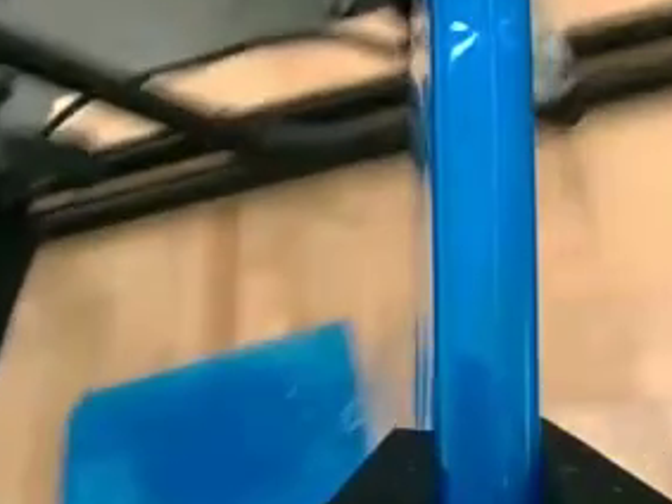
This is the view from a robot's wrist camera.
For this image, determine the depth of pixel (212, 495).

About 41.9 centimetres from the camera.

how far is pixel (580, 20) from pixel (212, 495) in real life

~46.8 centimetres

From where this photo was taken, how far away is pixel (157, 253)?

Maybe 59.3 centimetres.

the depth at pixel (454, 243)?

Pixel (454, 243) sits about 9.1 centimetres away.

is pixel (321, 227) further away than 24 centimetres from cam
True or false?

True.

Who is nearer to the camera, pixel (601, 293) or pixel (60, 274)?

That's pixel (601, 293).

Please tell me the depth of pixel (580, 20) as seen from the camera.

Approximately 63.1 centimetres.

